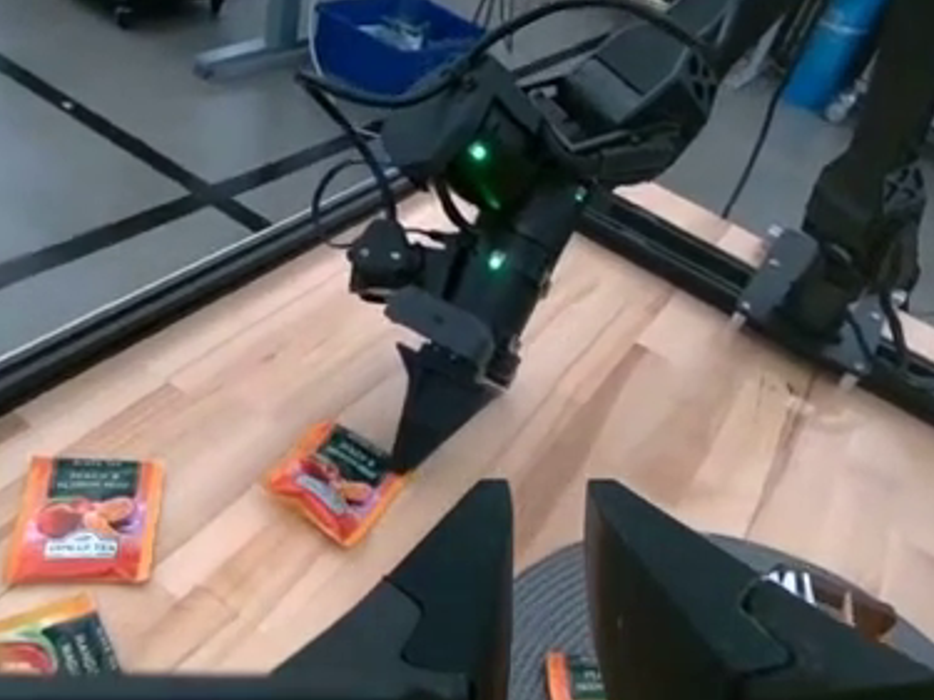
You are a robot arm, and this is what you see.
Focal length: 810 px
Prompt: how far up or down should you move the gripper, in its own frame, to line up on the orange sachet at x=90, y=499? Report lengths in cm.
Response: down: 14.4

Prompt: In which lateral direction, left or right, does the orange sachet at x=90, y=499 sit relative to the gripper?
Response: left

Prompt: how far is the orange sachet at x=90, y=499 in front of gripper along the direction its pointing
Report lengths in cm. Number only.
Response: 27.3

